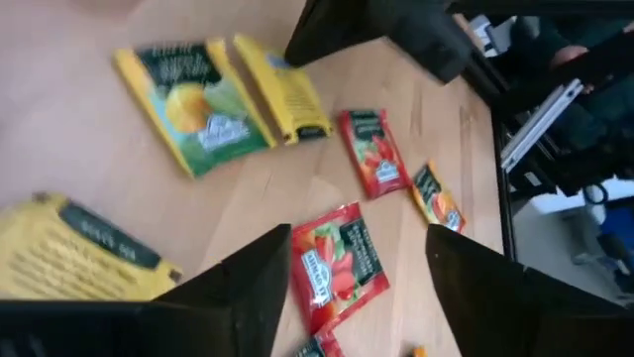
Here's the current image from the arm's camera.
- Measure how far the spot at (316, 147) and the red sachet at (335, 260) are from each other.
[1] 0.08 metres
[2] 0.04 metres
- 1
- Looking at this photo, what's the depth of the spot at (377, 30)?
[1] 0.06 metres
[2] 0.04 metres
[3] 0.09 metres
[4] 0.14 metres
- 4
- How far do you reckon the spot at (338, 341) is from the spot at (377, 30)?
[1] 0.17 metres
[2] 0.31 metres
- 1
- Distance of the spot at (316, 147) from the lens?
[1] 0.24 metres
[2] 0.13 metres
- 1
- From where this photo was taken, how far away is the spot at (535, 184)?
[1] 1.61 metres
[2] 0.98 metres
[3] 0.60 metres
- 3
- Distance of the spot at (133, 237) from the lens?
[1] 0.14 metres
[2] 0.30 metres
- 1
